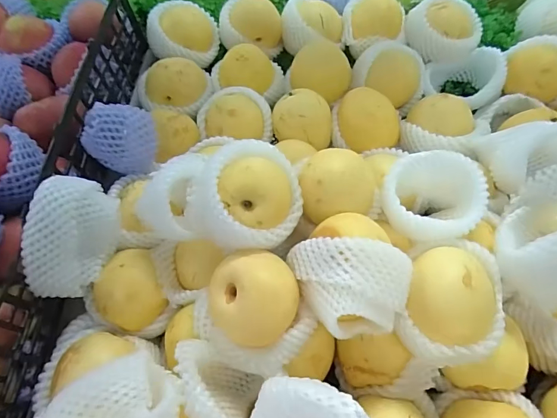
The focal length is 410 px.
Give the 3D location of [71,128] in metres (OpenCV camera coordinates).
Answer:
(-0.237, -0.093, 0.466)

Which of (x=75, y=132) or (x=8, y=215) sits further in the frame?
(x=75, y=132)

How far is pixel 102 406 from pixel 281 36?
0.535 metres

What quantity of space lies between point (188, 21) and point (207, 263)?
373mm

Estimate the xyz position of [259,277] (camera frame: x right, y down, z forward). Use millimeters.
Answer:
(-16, 57, 337)

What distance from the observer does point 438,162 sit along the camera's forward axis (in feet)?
1.356

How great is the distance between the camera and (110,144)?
0.458m

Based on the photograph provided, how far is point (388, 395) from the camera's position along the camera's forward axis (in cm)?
37.2

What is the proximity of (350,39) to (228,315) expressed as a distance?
0.446 m

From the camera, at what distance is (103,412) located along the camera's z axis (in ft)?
0.911

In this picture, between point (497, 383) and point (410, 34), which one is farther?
point (410, 34)

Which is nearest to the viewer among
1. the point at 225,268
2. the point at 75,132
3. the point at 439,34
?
the point at 225,268

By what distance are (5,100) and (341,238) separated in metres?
0.457

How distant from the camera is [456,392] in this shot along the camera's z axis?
1.269 feet

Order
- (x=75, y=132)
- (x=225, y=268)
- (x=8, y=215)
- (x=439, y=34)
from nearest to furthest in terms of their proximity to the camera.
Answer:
1. (x=225, y=268)
2. (x=8, y=215)
3. (x=75, y=132)
4. (x=439, y=34)

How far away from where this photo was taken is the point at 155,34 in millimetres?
578

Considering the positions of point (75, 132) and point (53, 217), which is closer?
point (53, 217)

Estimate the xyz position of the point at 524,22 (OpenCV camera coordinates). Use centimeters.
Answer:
(37.0, -28.0, 61.1)

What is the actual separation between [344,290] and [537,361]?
0.219 m

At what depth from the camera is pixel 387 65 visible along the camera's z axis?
0.540 meters

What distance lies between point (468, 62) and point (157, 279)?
1.682ft

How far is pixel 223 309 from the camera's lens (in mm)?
344

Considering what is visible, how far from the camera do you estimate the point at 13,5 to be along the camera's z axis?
0.590 m
